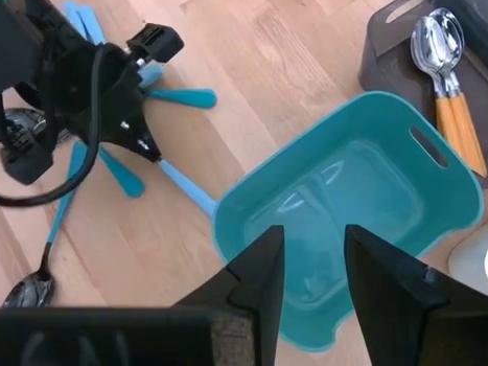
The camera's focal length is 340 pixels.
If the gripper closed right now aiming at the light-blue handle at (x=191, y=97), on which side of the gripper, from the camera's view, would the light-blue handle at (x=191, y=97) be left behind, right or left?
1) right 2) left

2) left

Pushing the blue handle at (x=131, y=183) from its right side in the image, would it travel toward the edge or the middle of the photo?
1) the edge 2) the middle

1) the edge

